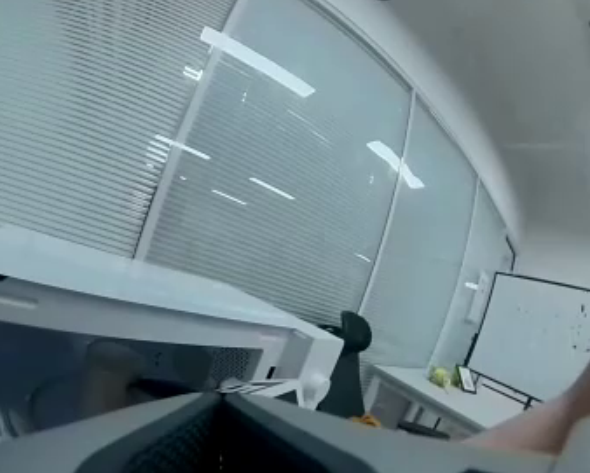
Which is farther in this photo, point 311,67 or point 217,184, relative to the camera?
point 311,67

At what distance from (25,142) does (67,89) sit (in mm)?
217

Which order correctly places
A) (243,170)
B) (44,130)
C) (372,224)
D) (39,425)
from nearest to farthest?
(39,425), (44,130), (243,170), (372,224)

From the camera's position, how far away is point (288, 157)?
1.06 m

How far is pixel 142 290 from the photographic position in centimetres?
20.4

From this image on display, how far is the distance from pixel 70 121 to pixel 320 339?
0.91m

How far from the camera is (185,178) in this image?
82.7 cm

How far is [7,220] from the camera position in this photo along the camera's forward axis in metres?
0.49

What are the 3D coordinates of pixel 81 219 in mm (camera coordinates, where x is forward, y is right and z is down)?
(634, -642, -71)

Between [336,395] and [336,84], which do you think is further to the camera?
[336,84]

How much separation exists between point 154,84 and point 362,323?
1.24 metres

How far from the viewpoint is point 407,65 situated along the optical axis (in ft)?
5.15

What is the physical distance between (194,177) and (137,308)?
75.6cm

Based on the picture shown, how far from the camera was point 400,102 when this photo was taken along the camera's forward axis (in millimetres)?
1510

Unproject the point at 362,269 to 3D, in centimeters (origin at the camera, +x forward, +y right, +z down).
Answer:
(135.3, 33.9, 16.1)

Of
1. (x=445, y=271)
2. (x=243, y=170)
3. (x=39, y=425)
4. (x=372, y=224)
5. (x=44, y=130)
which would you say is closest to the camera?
(x=39, y=425)

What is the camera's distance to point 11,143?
19.16 inches

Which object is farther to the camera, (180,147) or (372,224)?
(372,224)

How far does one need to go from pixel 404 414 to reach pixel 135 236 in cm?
220.9

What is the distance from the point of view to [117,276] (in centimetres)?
21.7

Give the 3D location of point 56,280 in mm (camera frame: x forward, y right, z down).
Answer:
(129, -159, 27)

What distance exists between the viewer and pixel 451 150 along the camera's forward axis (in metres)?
1.89

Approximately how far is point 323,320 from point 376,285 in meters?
0.38
